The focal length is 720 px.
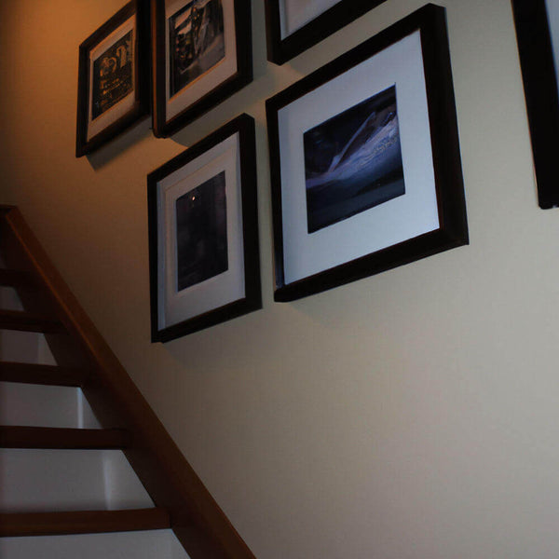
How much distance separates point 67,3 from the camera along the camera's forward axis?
9.28 ft

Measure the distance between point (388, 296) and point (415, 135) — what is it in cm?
31

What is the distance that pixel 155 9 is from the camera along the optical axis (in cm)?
222

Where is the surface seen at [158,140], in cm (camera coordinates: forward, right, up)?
(218, -37, 42)

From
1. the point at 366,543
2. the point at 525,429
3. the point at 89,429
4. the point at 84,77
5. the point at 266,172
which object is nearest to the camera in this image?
the point at 525,429

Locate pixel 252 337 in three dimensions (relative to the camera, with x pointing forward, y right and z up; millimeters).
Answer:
(1699, -63, -138)

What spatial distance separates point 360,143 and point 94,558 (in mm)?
1129

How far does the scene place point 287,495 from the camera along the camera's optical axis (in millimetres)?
1535

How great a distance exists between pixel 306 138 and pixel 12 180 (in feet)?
6.32

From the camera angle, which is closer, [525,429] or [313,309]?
[525,429]

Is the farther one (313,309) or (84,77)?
(84,77)

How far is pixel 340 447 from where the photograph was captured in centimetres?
143

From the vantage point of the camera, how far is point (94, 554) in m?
1.69

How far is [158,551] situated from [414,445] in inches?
32.7

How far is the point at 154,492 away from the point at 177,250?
65 cm

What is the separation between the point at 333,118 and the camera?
1534 millimetres

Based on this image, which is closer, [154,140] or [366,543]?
[366,543]

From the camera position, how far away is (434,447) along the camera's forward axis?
1.25 m

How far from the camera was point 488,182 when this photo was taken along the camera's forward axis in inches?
48.5

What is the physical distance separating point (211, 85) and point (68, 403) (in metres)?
1.09

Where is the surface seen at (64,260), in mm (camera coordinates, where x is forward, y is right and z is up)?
(2609, -779, 69)

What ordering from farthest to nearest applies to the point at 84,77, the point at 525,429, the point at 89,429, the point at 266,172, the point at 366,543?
the point at 84,77, the point at 89,429, the point at 266,172, the point at 366,543, the point at 525,429

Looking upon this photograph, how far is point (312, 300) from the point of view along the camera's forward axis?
155cm
